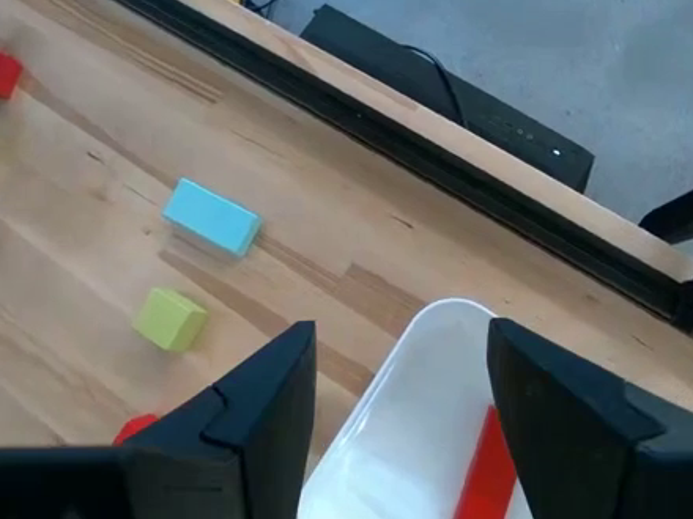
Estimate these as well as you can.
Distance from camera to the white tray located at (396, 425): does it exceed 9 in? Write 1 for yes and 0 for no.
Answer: 1
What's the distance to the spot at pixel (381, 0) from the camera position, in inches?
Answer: 52.0 in
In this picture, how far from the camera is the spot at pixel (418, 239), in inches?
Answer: 13.6 in
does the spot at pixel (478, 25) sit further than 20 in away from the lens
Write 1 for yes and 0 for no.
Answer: 1
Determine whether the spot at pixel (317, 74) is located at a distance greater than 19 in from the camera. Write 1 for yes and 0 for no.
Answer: 0
